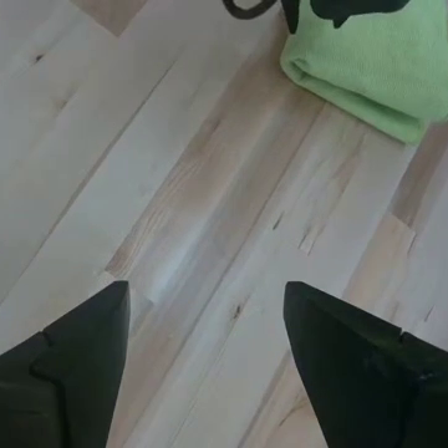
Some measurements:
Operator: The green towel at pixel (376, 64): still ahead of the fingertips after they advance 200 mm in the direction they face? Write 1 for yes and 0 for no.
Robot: 1
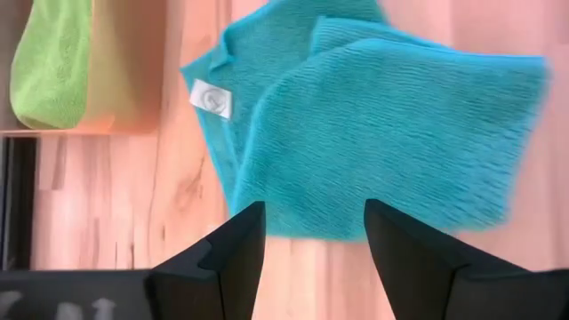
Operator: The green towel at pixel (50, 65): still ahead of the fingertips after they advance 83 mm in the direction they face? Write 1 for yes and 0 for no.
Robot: 1
